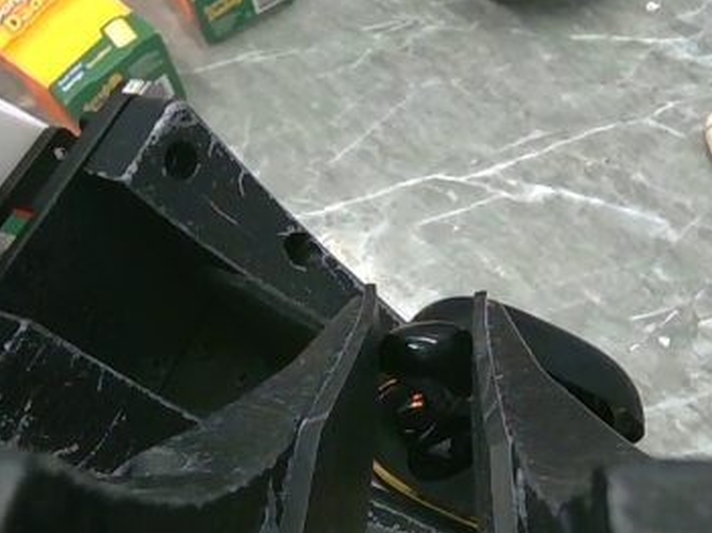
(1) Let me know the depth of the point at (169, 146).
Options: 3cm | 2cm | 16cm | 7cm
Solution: 16cm
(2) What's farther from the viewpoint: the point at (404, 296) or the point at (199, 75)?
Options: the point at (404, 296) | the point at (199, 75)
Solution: the point at (199, 75)
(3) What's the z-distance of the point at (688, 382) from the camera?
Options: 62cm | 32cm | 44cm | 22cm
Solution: 44cm
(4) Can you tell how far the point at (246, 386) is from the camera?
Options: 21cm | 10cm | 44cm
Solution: 21cm
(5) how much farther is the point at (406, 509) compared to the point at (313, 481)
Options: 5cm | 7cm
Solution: 7cm
